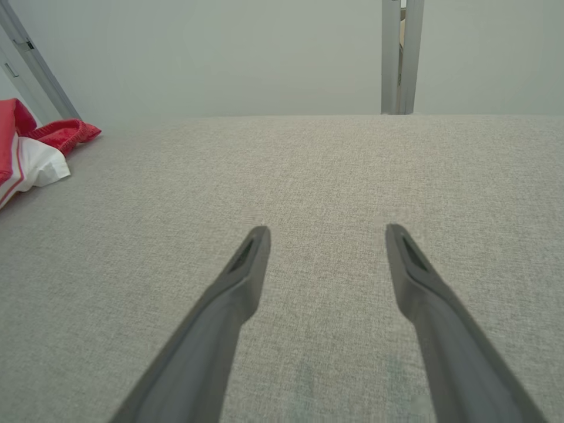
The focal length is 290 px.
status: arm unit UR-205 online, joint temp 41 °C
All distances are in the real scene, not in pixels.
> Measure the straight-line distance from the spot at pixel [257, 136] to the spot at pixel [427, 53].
428 millimetres
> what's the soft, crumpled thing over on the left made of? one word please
fabric
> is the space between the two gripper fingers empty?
yes, nothing's between them
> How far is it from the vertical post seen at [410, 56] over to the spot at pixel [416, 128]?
343 millimetres
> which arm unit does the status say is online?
UR-205
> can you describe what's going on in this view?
two grey gripper fingers reach in from the bottom over a mostly bare, speckled beige-grey surface. some crumpled cloth lies at the left edge, and behind the surface there's a pale wall or panel with metal posts.
